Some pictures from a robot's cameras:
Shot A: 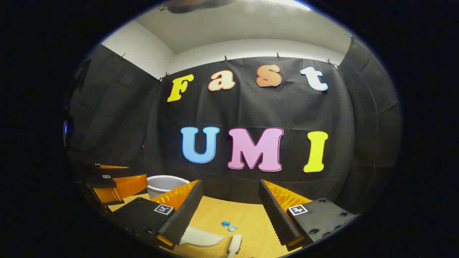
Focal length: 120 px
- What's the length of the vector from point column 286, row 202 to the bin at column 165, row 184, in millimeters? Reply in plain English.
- Straight line: 641 mm.
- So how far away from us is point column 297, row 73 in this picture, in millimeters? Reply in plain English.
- It's roughly 673 mm from the lens.
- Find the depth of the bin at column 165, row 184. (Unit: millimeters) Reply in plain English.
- Close to 500 mm.
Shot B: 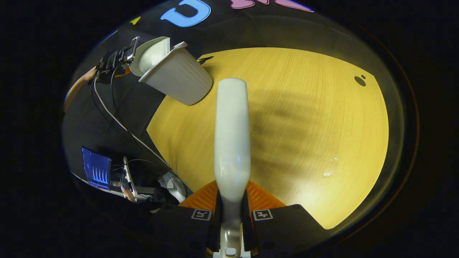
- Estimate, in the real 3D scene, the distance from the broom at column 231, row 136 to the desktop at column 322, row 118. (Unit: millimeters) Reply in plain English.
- It comes to 233 mm.
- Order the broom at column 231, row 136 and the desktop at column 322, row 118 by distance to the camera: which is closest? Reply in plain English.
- Going with the broom.
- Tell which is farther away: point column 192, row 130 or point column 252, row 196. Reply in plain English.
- Point column 192, row 130 is more distant.
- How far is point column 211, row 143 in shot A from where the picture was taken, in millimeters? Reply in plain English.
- I'd say 724 mm.
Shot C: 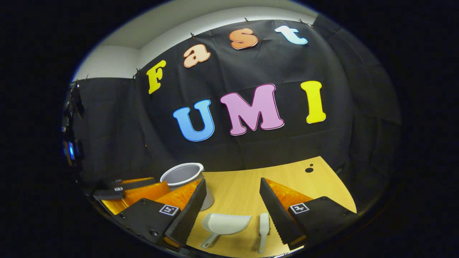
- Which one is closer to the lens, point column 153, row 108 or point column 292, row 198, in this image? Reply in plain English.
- It looks like point column 292, row 198 is nearer.
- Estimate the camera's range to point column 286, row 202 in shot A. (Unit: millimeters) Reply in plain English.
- Somewhere near 74 mm.
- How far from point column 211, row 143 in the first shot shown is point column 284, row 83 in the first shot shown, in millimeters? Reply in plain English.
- About 687 mm.
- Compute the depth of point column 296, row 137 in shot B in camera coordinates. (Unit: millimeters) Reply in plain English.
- 215 mm from the camera.
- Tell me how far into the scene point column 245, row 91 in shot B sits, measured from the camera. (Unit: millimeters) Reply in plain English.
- Roughly 110 mm from the viewpoint.
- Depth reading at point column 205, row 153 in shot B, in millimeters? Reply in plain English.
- That's 321 mm.
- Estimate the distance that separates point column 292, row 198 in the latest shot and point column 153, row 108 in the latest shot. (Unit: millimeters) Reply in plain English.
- Around 776 mm, point to point.
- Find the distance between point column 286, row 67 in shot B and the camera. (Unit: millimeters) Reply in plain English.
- 279 mm.
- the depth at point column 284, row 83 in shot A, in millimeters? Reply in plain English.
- About 681 mm.
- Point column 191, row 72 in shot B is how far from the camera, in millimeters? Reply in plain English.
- I'd say 306 mm.
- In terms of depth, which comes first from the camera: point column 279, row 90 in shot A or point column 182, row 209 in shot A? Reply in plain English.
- point column 182, row 209 in shot A
